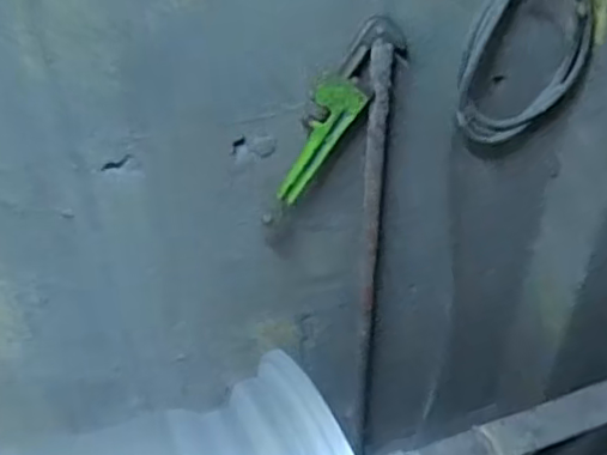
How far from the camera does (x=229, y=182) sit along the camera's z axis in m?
0.896

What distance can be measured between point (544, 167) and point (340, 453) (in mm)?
669

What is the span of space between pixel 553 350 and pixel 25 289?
0.750m

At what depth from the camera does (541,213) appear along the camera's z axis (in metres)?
1.081

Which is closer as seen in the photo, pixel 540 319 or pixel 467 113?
pixel 467 113

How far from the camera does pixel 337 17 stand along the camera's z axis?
815 mm

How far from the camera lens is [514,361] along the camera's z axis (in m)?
1.218

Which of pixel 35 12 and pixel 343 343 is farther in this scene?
pixel 343 343

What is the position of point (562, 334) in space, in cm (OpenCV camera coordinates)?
(37.8, 15.7, 113.6)

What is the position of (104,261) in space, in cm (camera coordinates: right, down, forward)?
(-23.0, 4.0, 90.4)

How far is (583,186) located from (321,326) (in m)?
0.395

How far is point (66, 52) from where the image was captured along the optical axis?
2.379 feet

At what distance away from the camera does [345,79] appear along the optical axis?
0.820 meters

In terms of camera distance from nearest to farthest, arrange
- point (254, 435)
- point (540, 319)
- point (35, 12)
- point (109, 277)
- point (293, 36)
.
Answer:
point (254, 435) < point (35, 12) < point (293, 36) < point (109, 277) < point (540, 319)

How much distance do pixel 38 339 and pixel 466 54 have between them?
1.973ft

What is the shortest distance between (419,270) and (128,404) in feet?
1.442

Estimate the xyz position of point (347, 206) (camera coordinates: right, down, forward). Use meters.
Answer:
(0.054, -0.026, 0.950)

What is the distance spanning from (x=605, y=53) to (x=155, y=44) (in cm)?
51.4

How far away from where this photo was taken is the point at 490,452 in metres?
0.787

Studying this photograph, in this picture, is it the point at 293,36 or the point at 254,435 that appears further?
the point at 293,36

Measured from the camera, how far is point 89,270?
2.970ft

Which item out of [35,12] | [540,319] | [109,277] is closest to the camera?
[35,12]

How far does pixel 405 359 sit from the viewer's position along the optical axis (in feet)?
3.857
